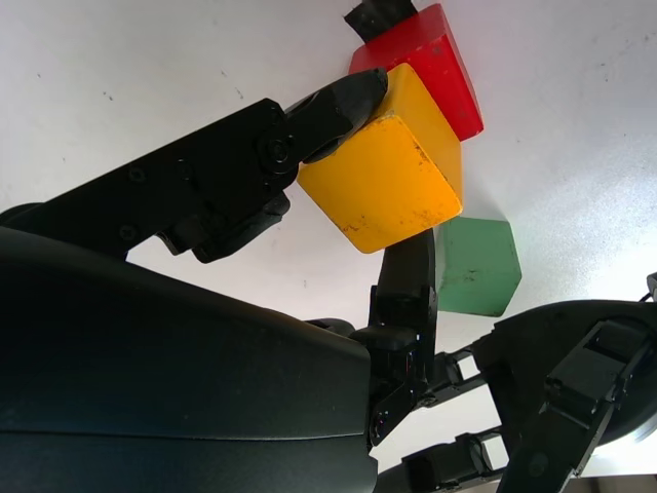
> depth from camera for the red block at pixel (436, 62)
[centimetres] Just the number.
15.8
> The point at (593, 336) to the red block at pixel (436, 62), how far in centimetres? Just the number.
15.9
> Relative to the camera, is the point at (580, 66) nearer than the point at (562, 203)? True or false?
True.
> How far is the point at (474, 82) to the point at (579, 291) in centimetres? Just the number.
19.9
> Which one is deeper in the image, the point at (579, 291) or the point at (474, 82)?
point at (579, 291)
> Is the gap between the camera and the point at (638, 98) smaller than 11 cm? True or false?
False.
